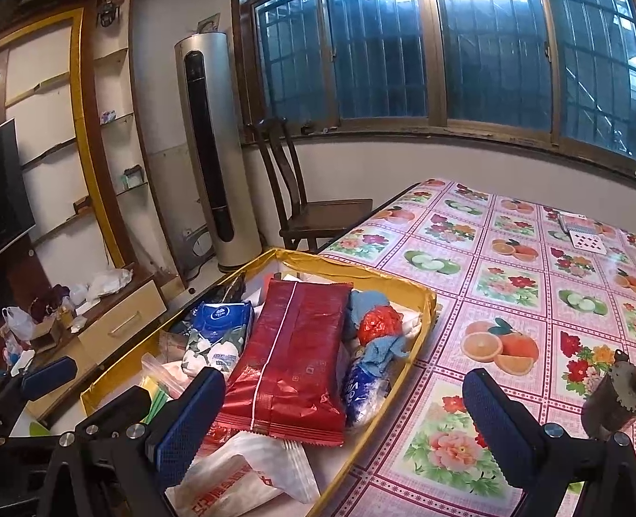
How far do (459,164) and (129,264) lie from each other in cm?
204.4

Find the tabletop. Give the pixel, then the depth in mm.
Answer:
(545, 300), 292 mm

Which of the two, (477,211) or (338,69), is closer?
(477,211)

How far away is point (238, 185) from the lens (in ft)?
6.26

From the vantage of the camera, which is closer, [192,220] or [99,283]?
[99,283]

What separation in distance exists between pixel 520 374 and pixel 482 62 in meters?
1.60

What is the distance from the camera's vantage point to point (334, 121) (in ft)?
5.52

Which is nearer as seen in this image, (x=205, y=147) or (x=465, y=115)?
(x=465, y=115)

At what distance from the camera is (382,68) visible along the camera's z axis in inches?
57.14

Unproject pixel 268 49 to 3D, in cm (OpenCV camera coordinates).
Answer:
(-42.1, -163.2, 178.0)

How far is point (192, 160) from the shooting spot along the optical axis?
1.75 m

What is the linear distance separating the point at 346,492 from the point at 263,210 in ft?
7.13

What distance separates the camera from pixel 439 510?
124mm

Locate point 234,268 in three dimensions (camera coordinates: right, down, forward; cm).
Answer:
(-63.2, 6.4, 209.8)

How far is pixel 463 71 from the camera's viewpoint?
1.16 m

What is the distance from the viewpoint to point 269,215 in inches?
86.83

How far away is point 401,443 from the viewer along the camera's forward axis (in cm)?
18.1

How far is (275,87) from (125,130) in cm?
113.9

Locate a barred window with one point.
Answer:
[474, 49]
